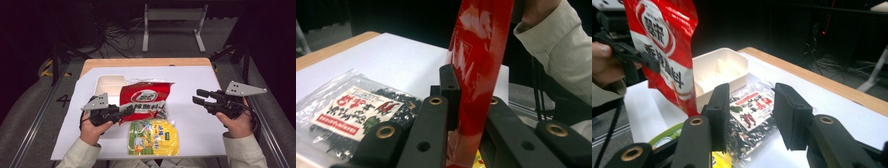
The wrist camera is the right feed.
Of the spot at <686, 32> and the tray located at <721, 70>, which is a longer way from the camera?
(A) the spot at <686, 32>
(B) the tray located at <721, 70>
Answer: B
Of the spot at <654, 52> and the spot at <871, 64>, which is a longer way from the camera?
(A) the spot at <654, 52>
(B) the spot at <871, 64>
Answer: B
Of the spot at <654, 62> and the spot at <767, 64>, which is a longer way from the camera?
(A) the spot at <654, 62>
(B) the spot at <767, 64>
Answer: B
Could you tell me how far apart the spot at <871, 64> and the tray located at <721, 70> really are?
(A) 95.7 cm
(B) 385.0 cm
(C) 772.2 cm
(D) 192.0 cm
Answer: D
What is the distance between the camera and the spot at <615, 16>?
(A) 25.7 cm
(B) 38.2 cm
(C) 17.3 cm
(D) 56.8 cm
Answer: A
